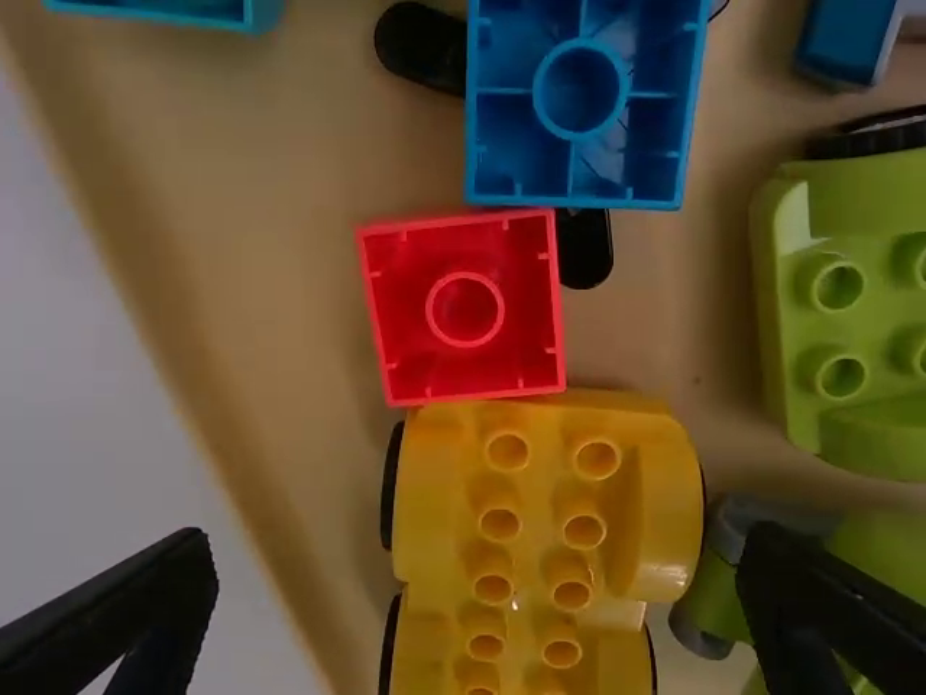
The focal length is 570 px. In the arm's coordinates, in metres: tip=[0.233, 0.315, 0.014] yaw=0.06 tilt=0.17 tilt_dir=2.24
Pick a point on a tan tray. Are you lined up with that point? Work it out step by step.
Tan tray: at (223, 159)
Going straight down, the gripper lands at: (485, 507)
Offset right in the picture ≈ -0.054 m
Offset up in the picture ≈ 0.064 m
Picture right, in the arm's axes = (cos(yaw), sin(yaw)) = (cos(0.06), sin(0.06)) = (0.998, 0.060)
Picture up, in the arm's axes = (-sin(yaw), cos(yaw)) = (-0.060, 0.998)
Move = offset right × picture right + offset up × picture up = -0.054 × (0.998, 0.060) + 0.064 × (-0.060, 0.998) = (-0.058, 0.061) m
New position = tip + move = (0.233, 0.315) + (-0.058, 0.061) = (0.175, 0.376) m
Length of the move = √((-0.058)² + 0.061²) = 0.084 m
Lined up (within 0.02 m)? 0.084 ≥ 0.02, so no
